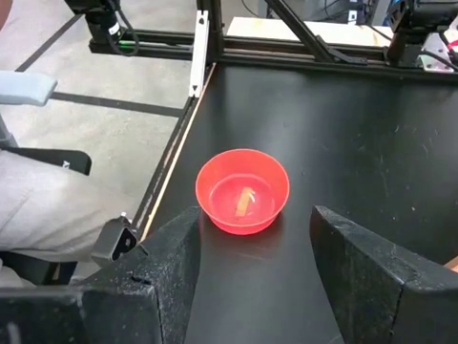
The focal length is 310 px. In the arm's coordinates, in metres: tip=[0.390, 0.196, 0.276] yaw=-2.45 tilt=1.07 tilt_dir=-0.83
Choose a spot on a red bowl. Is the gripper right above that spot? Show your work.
Red bowl: pixel (242, 191)
Going straight down, the gripper lands: below the image
Offset right in the image ~ -0.025 m
Offset up in the image ~ 0.209 m
Image right, in the arm's axes = (cos(yaw), sin(yaw)) = (cos(-2.45), sin(-2.45)) = (-0.770, -0.638)
Image up, in the arm's axes = (-sin(yaw), cos(yaw)) = (0.638, -0.770)
Move = offset right * image right + offset up * image up = -0.025 * (-0.770, -0.638) + 0.209 * (0.638, -0.770) = (0.153, -0.145) m
New position = tip + move = (0.390, 0.196) + (0.153, -0.145) = (0.543, 0.051) m
Length of the move = sqrt(0.153**2 + (-0.145)**2) = 0.211 m
Lined up (within 0.02 m)? 0.211 >= 0.02, so no
